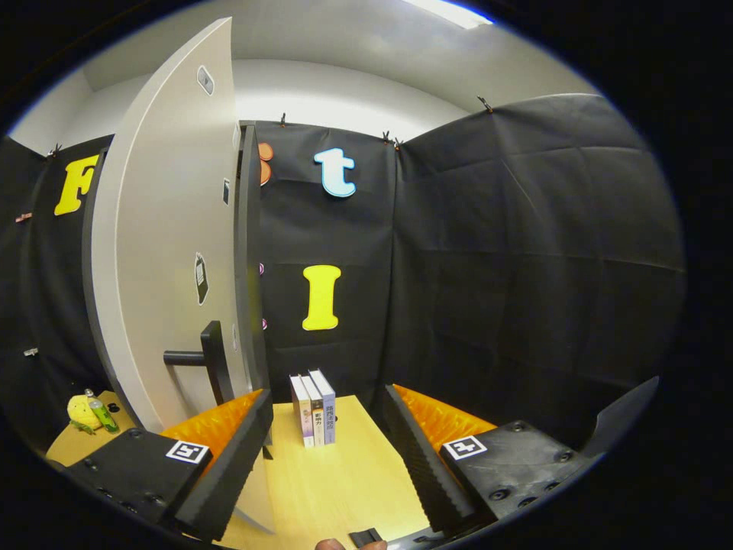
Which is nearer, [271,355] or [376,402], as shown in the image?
[271,355]

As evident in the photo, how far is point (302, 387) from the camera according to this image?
22.72 inches

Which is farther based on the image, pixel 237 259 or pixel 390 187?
pixel 390 187

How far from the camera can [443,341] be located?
2.847ft

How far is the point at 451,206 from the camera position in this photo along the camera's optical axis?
833 mm

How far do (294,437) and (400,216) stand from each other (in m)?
1.04

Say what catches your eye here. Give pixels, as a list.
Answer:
- cabinet door [169,252]

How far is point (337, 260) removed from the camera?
98.9cm

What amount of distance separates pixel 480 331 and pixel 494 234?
35.1 centimetres

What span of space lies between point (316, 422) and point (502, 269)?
70.9 centimetres

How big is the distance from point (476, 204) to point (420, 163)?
383mm

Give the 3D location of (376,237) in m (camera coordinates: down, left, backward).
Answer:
(-0.180, -0.043, -1.053)

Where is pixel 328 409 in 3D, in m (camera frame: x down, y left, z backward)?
(0.382, 0.082, -0.535)

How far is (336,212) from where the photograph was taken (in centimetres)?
97.0

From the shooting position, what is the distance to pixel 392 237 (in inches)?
42.80

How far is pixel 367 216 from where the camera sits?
1030mm

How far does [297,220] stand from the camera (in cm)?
90.4
